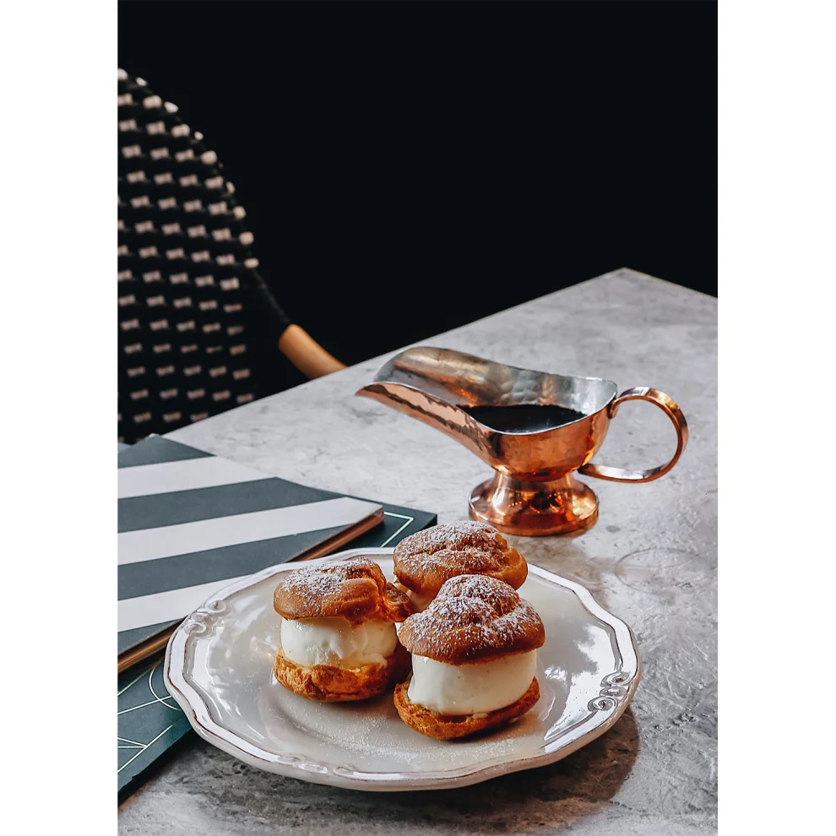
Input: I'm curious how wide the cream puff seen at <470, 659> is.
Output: approximately 7.1 cm
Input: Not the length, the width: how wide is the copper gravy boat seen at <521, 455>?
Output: approximately 9.9 cm
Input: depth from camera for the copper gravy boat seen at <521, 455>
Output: approximately 100.2 cm
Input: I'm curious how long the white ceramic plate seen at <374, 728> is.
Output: approximately 22.4 cm
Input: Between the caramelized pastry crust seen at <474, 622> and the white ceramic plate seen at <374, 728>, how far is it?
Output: approximately 7.4 cm
